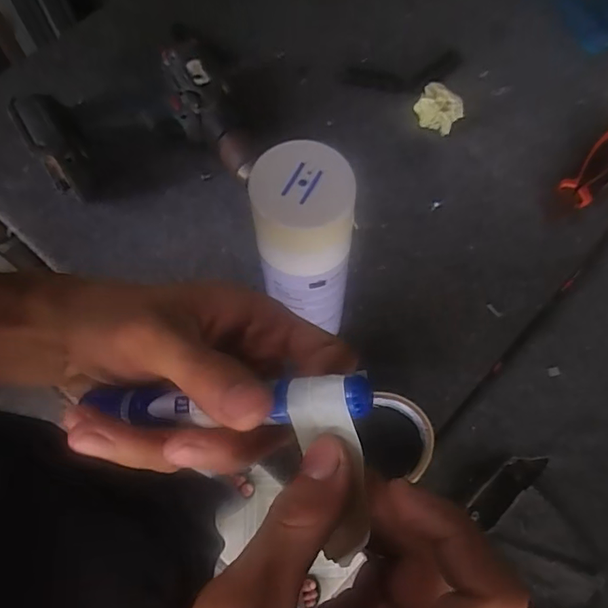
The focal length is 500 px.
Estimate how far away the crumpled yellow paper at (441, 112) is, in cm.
53.1
